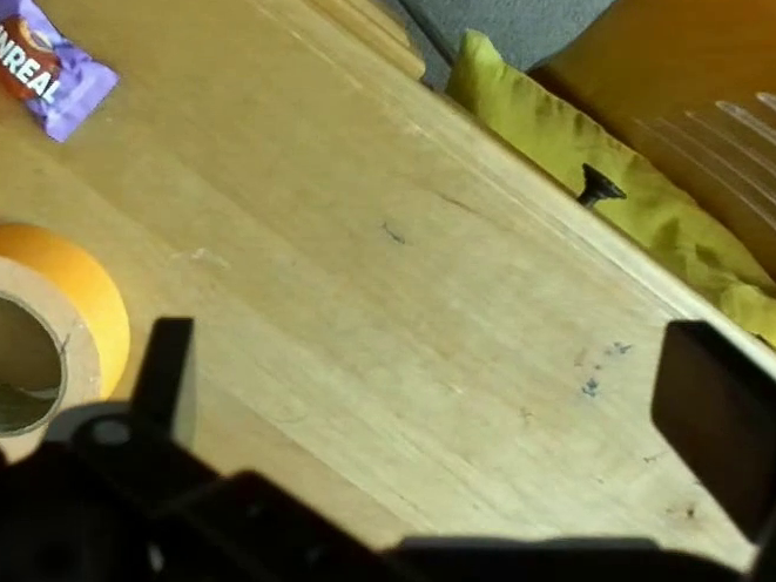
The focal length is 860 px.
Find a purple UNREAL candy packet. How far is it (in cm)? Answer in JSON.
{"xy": [17, 48], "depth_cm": 40.7}
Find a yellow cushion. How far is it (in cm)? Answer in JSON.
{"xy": [544, 128], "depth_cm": 66.5}
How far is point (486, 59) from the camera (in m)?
0.651
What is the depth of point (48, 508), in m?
0.111
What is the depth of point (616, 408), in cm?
44.1
